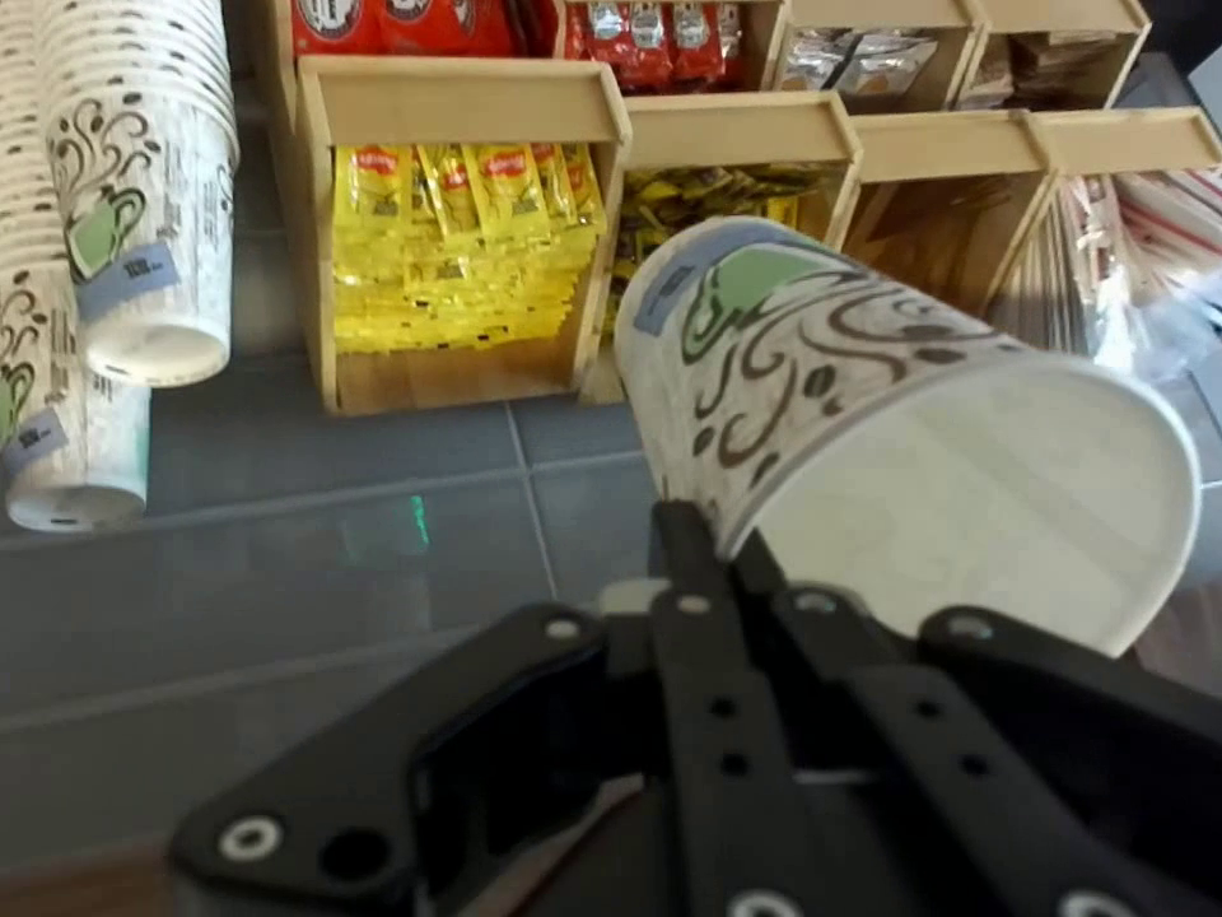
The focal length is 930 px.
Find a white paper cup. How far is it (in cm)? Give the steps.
Position in the image: (952, 469)
Edges: (616, 332), (1176, 577)
Apparent size = sqrt((1176 - 616)^2 + (577 - 332)^2) = 611 px
True size ≈ 12.2 cm
Depth = focal length * true size / apparent size = 930 * 12.2 / 611 = 18.6 cm
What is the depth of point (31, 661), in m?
0.52
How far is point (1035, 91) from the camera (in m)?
0.76
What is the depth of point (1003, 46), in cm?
72.0
